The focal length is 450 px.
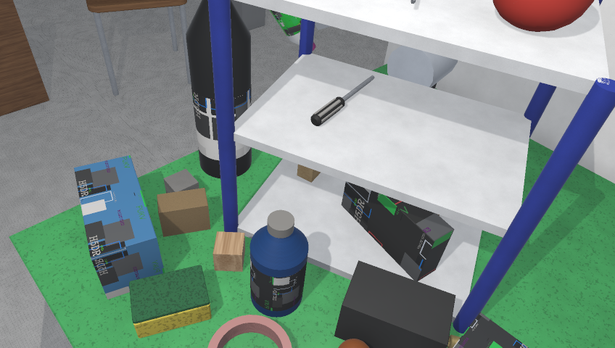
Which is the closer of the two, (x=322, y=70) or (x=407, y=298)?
(x=407, y=298)

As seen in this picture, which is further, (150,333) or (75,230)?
(75,230)

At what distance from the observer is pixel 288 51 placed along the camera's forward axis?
277.2cm

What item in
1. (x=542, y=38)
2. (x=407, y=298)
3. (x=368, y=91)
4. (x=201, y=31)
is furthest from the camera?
(x=368, y=91)

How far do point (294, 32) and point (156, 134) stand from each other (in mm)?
1325

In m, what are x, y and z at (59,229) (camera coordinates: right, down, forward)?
(-0.355, 0.079, 0.640)

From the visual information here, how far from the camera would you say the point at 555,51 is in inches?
14.56

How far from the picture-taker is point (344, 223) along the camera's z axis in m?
0.675

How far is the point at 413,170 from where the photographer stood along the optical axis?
51.1 cm

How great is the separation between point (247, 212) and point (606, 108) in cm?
47.6

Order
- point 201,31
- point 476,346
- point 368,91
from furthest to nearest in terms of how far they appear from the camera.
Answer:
point 368,91, point 201,31, point 476,346

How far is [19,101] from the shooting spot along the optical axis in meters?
2.104

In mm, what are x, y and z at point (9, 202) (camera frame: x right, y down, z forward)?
(-1139, 109, 1709)

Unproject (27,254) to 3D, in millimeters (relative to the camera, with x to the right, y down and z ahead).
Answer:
(-377, 109, 604)

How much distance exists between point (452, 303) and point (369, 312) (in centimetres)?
10.0

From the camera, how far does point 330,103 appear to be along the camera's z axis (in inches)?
22.48

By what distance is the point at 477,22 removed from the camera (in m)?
0.402

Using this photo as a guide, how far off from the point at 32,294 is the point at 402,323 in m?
1.384

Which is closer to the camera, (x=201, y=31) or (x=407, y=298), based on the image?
(x=407, y=298)

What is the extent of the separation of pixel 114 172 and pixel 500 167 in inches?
19.47

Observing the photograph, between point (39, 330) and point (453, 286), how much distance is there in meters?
1.294

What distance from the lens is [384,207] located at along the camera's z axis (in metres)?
0.609

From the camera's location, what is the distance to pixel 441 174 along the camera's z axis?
1.675 ft
